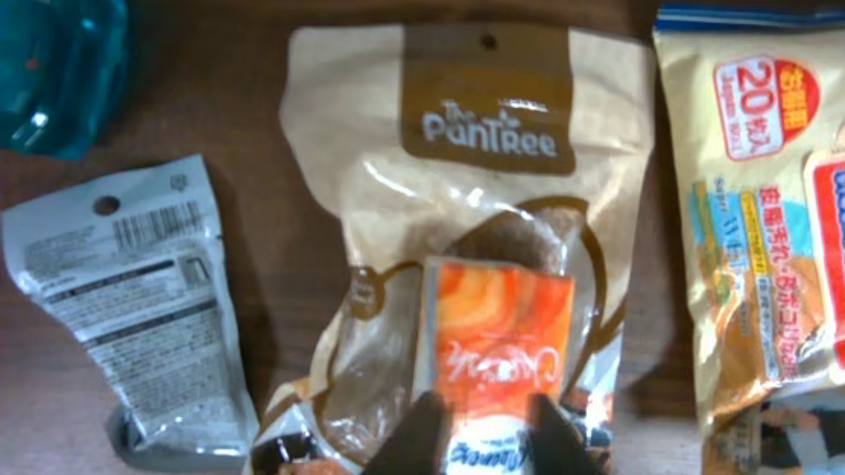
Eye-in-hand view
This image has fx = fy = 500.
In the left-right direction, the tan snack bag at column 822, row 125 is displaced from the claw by 13.0 centimetres to the right.
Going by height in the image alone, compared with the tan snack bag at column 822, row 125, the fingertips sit lower.
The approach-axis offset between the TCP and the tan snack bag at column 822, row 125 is 11.7 centimetres.
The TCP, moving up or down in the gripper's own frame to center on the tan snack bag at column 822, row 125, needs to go 3.2 centimetres up.
